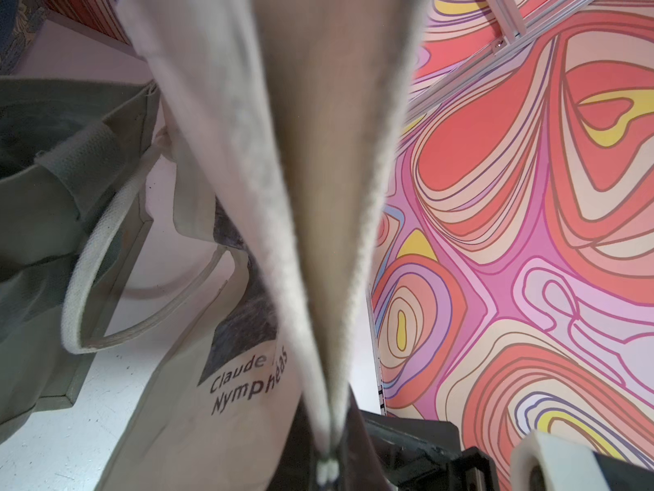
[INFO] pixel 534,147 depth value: 539 mm.
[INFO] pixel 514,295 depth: 541 mm.
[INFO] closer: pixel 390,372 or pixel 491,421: Pixel 491,421.
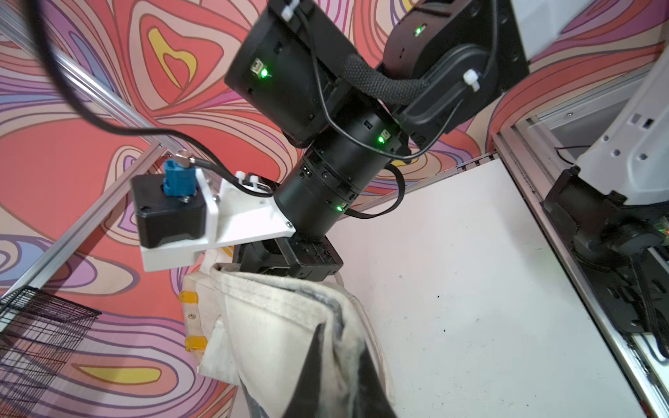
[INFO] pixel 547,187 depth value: 423 mm.
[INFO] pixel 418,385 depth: 373 mm.
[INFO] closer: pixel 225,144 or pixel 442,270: Pixel 442,270.
